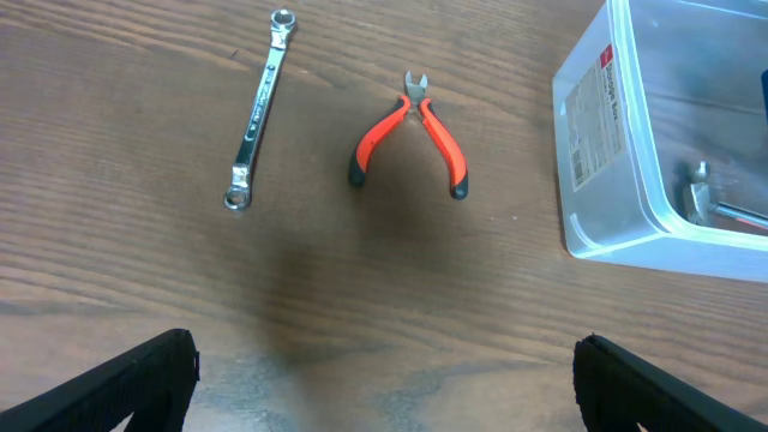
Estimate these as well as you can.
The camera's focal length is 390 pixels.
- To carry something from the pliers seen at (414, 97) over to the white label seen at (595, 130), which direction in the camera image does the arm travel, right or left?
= right
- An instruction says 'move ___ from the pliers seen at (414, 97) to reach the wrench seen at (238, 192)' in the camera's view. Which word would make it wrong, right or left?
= right
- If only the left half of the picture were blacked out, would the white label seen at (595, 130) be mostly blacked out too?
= no
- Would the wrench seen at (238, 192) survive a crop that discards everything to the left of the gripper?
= no
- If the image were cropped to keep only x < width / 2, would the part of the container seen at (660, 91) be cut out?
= yes
